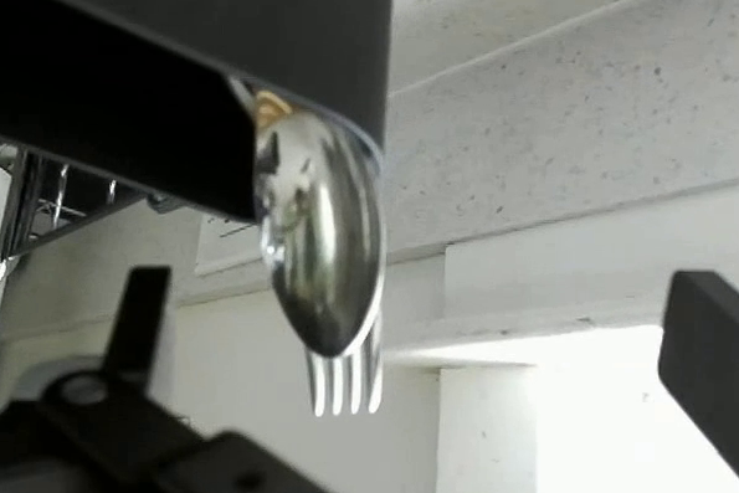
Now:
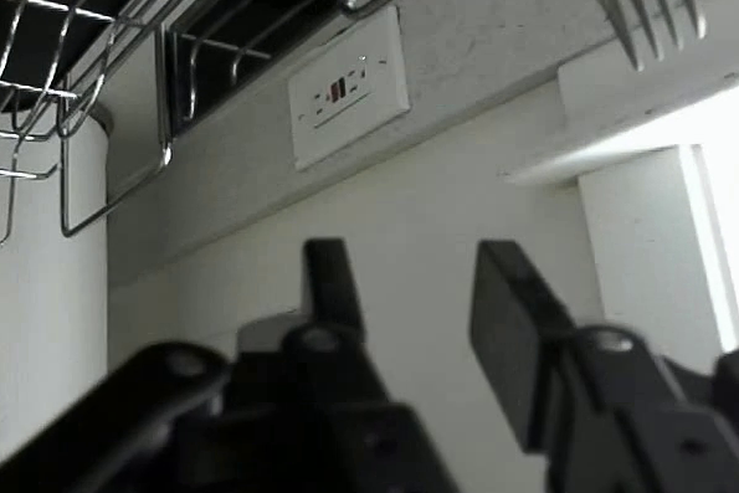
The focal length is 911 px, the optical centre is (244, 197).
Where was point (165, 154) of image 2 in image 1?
[5, 264]
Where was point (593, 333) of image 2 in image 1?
on the gripper
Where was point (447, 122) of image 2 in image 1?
hidden
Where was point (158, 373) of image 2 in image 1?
on the gripper
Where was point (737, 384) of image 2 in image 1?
on the gripper
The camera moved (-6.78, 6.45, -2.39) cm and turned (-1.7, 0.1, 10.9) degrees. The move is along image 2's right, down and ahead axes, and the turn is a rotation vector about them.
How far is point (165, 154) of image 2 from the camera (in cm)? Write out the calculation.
Match in image 1: (5, 264)
Lens distortion: small
Corrected for the turn = (5, 264) rotated by (1.7, -0.1, -10.9) degrees = (18, 281)
Shift in x = 18 - 165 = -147 px
Pixels from centre = 18 - 244 = -226 px
Depth = (focal length * move right - pixels from centre * move ahead) / shift = (911 * (-6.78) - (-226) * (-2.39)) / (-147) = (-6176.58 - 540.14) / (-147) = -6716.72 / (-147) = 45.7 cm
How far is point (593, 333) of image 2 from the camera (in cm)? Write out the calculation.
Match in image 1: it moves with the camera, so can't triangulate
Depth by eye: about 13.0 cm
